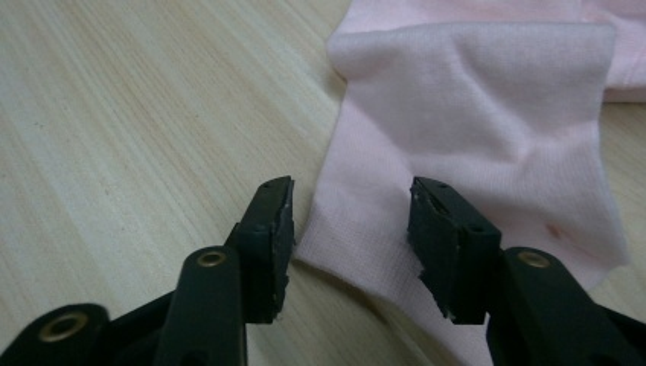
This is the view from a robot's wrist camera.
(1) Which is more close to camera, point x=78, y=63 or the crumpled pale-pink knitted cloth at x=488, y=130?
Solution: crumpled pale-pink knitted cloth at x=488, y=130
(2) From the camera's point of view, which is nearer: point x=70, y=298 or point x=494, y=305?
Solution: point x=494, y=305
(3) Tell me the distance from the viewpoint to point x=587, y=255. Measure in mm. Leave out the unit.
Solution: 100
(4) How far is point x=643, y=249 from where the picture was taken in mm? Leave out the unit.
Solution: 112
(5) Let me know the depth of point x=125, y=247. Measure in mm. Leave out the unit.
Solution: 112
